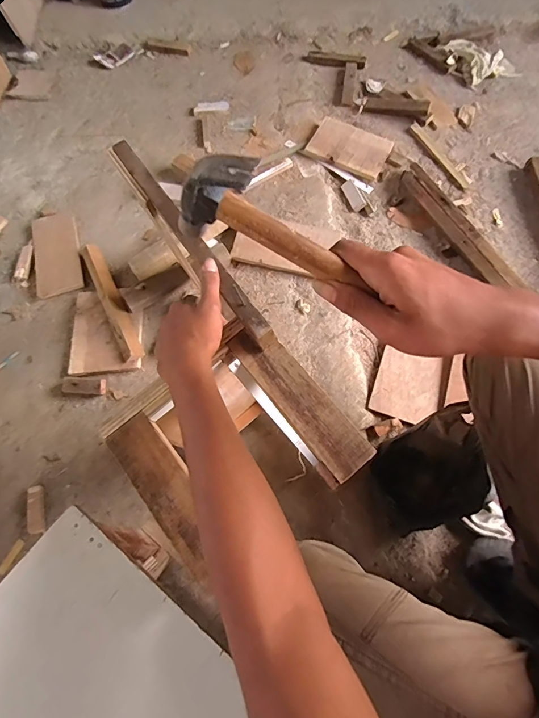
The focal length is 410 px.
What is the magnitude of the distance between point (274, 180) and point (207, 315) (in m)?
0.733

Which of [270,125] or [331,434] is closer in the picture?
[331,434]

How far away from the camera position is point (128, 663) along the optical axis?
1.417ft

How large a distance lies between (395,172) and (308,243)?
0.891m

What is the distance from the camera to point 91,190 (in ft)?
3.496

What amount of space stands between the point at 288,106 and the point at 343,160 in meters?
0.271

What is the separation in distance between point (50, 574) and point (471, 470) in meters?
0.634

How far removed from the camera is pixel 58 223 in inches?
38.52

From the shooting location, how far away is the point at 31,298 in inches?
36.04

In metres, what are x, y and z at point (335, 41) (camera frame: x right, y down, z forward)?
(0.207, -0.990, 1.251)

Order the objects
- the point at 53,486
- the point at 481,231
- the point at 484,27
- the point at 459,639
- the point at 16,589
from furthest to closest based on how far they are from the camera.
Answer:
the point at 484,27, the point at 481,231, the point at 53,486, the point at 16,589, the point at 459,639

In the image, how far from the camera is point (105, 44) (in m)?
1.265

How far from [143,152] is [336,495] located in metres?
0.964

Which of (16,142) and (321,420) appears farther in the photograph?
(16,142)

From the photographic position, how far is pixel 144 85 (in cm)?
119.5

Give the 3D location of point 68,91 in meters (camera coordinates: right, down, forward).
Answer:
(-0.598, -0.798, 1.194)

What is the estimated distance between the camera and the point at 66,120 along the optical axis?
45.22 inches

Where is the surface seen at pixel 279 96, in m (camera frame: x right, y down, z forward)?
(0.028, -0.763, 1.169)

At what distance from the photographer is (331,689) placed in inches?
9.47

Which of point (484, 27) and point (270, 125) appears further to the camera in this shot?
point (484, 27)

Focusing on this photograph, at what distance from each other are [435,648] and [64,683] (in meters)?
0.371

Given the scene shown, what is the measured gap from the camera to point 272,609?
0.919 feet

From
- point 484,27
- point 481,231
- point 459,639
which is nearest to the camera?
point 459,639
